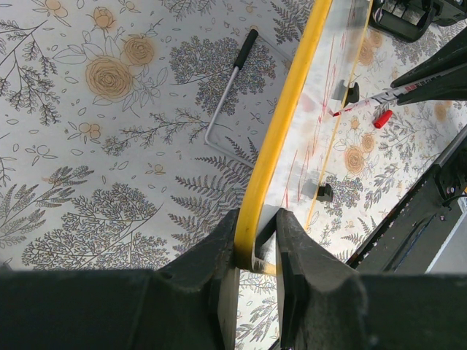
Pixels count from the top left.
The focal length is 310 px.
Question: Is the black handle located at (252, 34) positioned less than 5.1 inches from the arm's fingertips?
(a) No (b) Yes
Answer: a

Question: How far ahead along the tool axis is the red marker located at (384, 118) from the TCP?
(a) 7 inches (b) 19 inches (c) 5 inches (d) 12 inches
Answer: d

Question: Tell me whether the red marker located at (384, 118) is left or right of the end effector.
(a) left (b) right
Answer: b

